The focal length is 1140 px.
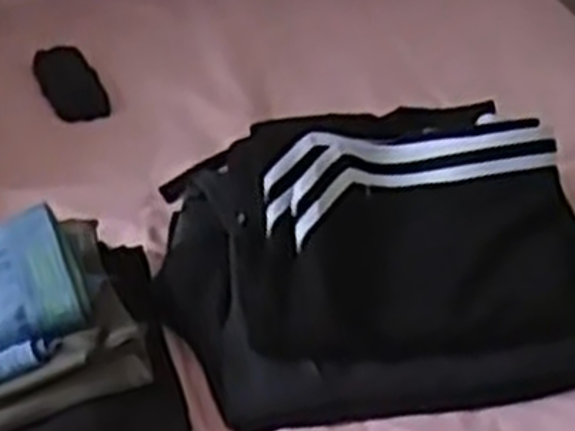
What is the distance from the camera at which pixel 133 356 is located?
0.738 metres

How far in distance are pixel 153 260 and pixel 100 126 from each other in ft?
0.730

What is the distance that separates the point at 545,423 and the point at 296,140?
276 mm

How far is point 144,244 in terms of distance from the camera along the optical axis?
35.33 inches

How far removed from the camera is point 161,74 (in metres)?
1.136

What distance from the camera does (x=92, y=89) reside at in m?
1.093

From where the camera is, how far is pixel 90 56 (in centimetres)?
114.9

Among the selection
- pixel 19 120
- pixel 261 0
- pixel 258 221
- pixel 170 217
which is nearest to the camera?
pixel 258 221

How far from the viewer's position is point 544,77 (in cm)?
115.9

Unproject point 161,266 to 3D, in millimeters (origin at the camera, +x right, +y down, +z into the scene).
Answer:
(-97, 39, 880)

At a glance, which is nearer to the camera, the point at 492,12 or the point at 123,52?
the point at 123,52

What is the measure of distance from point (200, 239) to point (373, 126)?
6.27 inches

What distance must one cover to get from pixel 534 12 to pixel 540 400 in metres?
0.596

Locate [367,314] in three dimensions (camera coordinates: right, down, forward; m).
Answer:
(0.054, 0.067, 0.768)

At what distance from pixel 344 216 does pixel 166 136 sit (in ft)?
0.969

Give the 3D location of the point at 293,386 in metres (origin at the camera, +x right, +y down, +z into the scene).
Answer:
(0.004, 0.116, 0.769)

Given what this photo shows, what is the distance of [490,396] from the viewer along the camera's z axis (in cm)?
81.0

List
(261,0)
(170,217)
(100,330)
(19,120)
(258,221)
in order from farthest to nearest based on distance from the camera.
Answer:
(261,0), (19,120), (170,217), (258,221), (100,330)

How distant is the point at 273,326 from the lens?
0.766m

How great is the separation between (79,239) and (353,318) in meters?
0.206

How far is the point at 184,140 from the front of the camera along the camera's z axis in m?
1.045

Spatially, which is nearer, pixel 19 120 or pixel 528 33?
pixel 19 120
